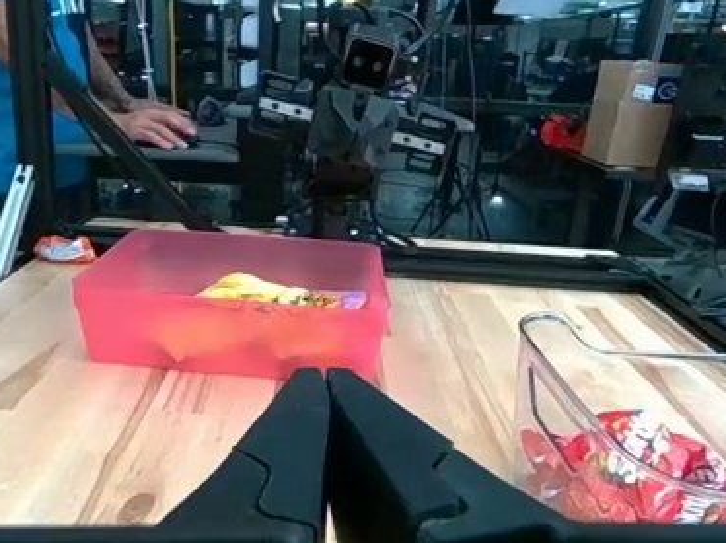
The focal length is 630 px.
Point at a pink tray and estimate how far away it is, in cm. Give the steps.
Pixel: (152, 325)
Opposite edges: (74, 292), (386, 315)
Span in the image = sqrt((386 - 74)**2 + (315 - 292)**2) = 313 px
Real span ~ 24.3 cm
Distance from the camera = focal length * real span / span in the image = 630 * 24.3 / 313 = 48.9 cm
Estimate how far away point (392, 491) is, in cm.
6.6
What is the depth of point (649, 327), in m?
0.640
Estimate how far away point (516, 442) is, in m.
0.433
